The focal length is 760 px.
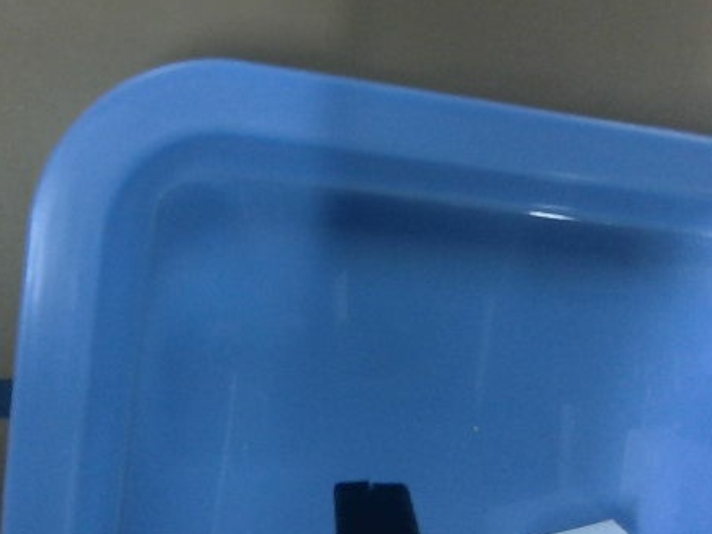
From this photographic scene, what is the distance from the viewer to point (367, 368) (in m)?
0.205

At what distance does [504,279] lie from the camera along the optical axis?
211 mm

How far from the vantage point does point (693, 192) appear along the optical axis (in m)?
0.189

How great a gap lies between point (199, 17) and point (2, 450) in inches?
4.61

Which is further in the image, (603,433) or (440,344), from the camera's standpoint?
(603,433)

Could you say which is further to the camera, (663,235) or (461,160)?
(663,235)

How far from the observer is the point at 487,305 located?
0.694 feet

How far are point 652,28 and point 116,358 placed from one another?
0.167 metres

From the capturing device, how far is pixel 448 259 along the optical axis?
8.09 inches

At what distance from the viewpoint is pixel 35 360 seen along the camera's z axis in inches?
6.07

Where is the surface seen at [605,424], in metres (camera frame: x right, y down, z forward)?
(0.074, 0.047, 0.230)

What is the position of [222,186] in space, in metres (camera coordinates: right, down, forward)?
(-0.033, -0.020, 0.185)

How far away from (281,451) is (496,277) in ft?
0.247

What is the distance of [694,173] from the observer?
0.186 meters

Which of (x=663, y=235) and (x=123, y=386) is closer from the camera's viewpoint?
(x=123, y=386)

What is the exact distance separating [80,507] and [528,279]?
0.130 m

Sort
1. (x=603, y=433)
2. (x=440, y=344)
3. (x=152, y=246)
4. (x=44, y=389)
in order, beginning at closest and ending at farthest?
(x=44, y=389) < (x=152, y=246) < (x=440, y=344) < (x=603, y=433)

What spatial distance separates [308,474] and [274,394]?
2.5 cm

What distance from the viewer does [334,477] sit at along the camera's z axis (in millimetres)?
208

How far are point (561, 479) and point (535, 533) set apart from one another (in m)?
0.018

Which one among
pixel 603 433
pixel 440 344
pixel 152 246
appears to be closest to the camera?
pixel 152 246

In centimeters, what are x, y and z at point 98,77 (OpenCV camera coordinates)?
(-6.0, -4.5, 17.4)

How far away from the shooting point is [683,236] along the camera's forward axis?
22.4 cm
